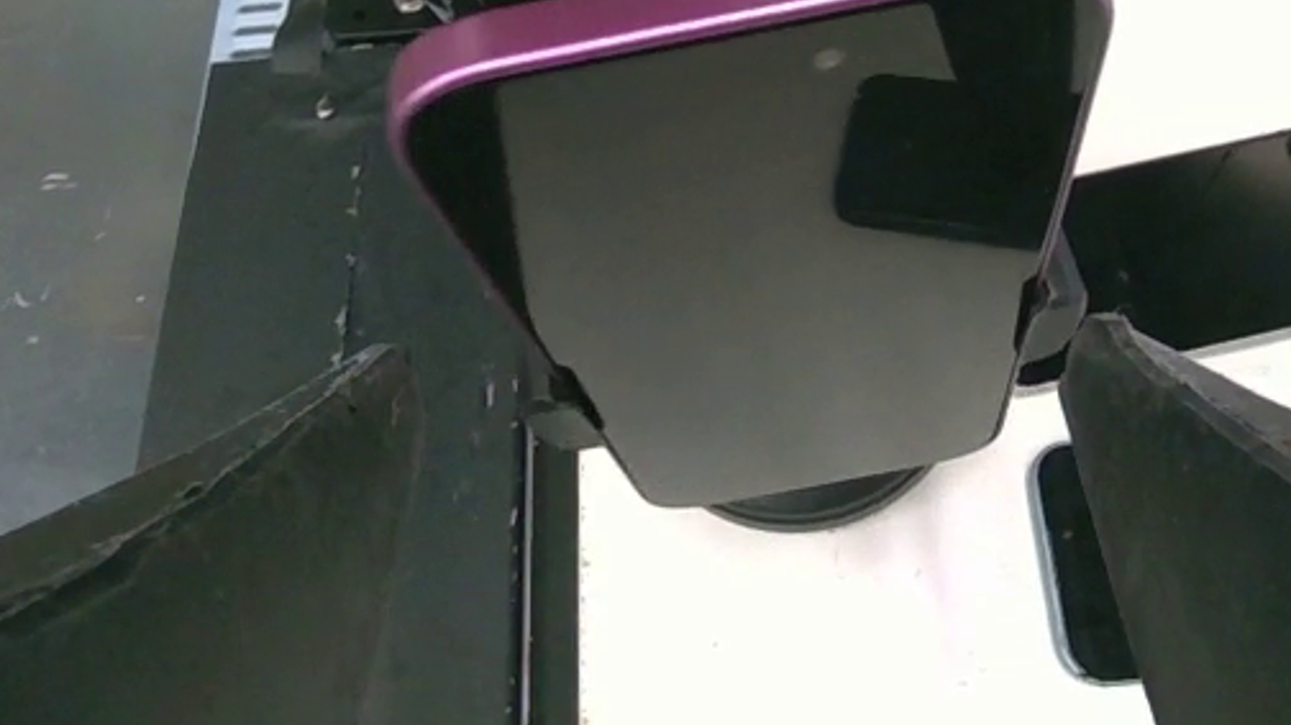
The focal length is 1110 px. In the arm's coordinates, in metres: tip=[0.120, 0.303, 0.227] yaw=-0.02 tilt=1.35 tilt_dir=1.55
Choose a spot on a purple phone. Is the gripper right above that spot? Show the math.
Purple phone: at (738, 157)
Spot straight below the gripper: (746, 378)
Gap right in the image ≈ 0.001 m
Gap up in the image ≈ 0.007 m
Image right, in the arm's axes = (cos(yaw), sin(yaw)) = (cos(-0.02), sin(-0.02)) = (1.000, -0.020)
Image up, in the arm's axes = (-sin(yaw), cos(yaw)) = (0.020, 1.000)
Move = gap right × image right + gap up × image up = 0.001 × (1.000, -0.020) + 0.007 × (0.020, 1.000) = (0.001, 0.007) m
Goal = tip + move = (0.120, 0.303) + (0.001, 0.007) = (0.121, 0.310) m
Distance to move = √(0.001² + 0.007²) = 0.007 m
Lined up (within 0.02 m)? 0.007 < 0.02, so yes
